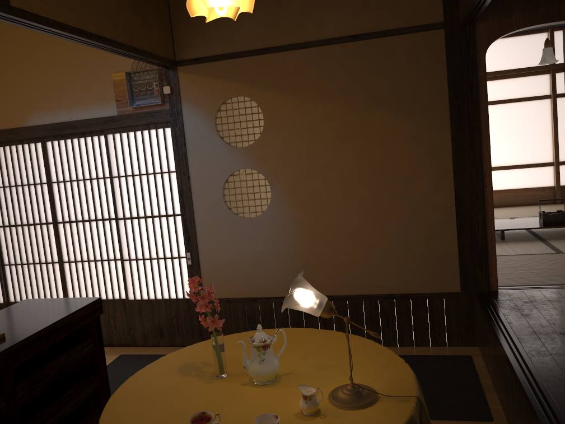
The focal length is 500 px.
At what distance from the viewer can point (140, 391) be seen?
86.6 inches

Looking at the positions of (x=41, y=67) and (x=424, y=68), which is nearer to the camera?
(x=424, y=68)

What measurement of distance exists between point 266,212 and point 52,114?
2.15m

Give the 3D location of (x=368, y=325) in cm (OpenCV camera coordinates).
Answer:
(70, 92, 408)

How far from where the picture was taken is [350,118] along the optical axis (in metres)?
3.87

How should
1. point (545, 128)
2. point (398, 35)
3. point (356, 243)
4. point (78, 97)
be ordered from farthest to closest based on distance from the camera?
point (545, 128) > point (78, 97) > point (356, 243) > point (398, 35)

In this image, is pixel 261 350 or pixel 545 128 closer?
pixel 261 350

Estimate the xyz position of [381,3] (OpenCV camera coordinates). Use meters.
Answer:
(0.75, -1.57, 3.70)

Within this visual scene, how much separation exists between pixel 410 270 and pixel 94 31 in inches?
112

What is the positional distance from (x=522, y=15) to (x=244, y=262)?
2834mm

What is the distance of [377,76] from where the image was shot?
3783 millimetres

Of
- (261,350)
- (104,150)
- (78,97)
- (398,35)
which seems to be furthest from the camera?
(104,150)

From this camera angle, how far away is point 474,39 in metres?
3.59

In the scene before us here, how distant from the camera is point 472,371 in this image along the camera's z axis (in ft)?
11.5

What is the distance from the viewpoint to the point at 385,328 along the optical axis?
4.05m

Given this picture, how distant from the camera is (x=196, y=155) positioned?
4203 millimetres

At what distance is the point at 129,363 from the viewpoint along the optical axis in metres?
4.25

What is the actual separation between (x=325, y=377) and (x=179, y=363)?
2.44 ft

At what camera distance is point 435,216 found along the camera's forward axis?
3.84 metres

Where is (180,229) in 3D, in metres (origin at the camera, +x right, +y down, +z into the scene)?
(-1.27, 0.21, 6.15)

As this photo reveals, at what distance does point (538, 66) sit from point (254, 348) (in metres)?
6.97

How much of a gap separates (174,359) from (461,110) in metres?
2.67
